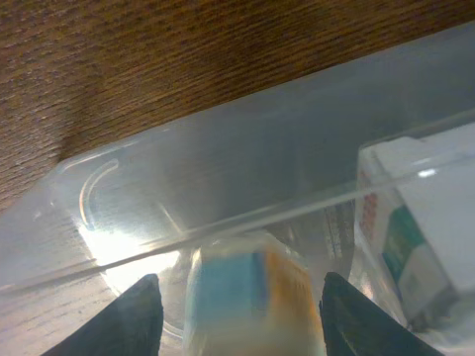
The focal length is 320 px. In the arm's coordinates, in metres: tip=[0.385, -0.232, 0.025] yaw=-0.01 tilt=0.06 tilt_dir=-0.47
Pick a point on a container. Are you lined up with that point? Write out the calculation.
Container: pixel (240, 169)
Spot straight below the gripper: (239, 226)
Error right in the image ≈ 0.001 m
Error up in the image ≈ 0.025 m
Image right, in the arm's axes = (cos(yaw), sin(yaw)) = (cos(-0.01), sin(-0.01)) = (1.000, -0.010)
Image up, in the arm's axes = (-sin(yaw), cos(yaw)) = (0.010, 1.000)
Move = error right × image right + error up × image up = 0.001 × (1.000, -0.010) + 0.025 × (0.010, 1.000) = (0.001, 0.025) m
New position = tip + move = (0.385, -0.232) + (0.001, 0.025) = (0.386, -0.207) m
Length of the move = √(0.001² + 0.025²) = 0.025 m
Lined up (within 0.02 m)? 0.025 ≥ 0.02, so no
